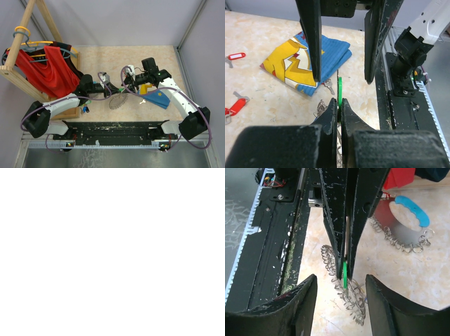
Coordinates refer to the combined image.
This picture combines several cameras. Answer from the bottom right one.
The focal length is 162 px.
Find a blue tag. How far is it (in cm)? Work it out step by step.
Location: (413, 209)
Edge pixels: (397, 196), (428, 225)
Size in pixels = sqrt((428 - 397)**2 + (225 - 196)**2) = 42 px
True size ~ 11.6 cm
Distance from the camera = focal length * true size / size in pixels = 162 * 11.6 / 42 = 44.7 cm
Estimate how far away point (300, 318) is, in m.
0.088
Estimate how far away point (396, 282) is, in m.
0.373
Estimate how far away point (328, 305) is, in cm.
36.3
